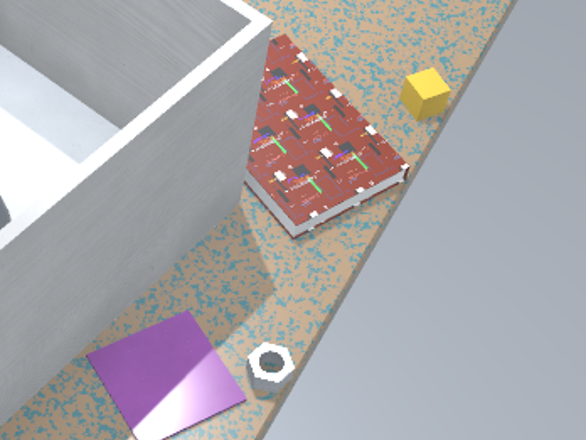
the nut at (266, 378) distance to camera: 3.7 ft
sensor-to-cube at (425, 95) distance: 4.3 ft
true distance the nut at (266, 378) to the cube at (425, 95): 1.1 ft
